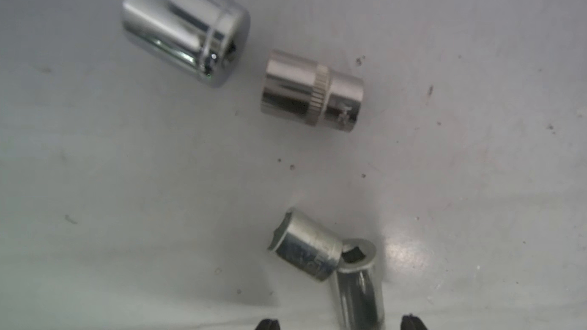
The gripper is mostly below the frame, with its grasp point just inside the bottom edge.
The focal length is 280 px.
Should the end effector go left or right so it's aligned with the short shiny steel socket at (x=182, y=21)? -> Left, I think.
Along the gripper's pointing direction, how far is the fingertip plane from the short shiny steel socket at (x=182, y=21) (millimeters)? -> Looks like 9 mm.
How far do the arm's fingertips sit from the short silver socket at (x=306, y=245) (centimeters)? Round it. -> 3 cm.
